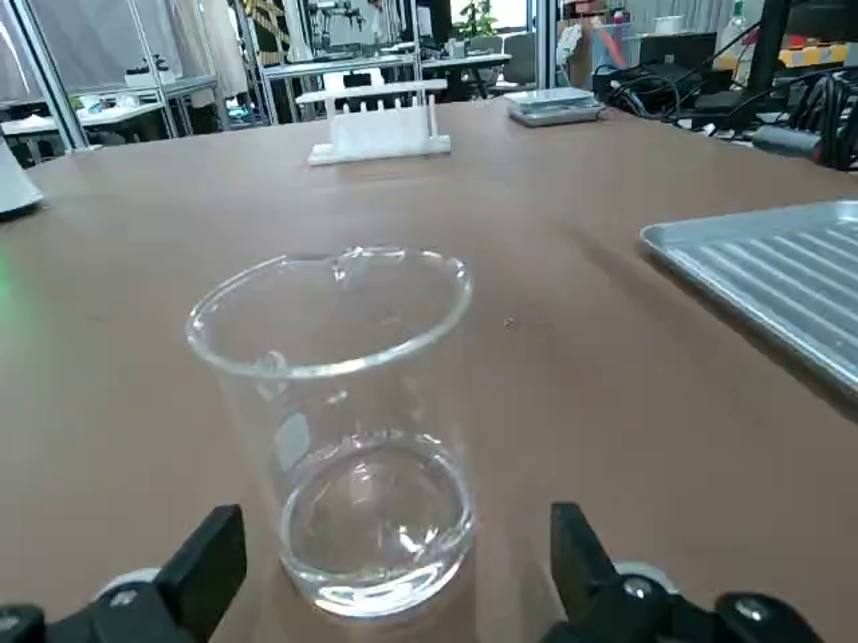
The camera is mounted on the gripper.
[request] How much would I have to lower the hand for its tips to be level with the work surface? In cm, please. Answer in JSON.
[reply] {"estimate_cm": 3.7}
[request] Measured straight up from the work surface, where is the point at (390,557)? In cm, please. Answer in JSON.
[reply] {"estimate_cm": 0.0}
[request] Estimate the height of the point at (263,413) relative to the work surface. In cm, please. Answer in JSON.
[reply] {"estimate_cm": 5.6}
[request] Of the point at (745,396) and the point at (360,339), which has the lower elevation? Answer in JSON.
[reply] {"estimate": "point at (745,396)"}
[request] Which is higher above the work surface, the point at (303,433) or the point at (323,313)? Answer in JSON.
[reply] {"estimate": "point at (323,313)"}
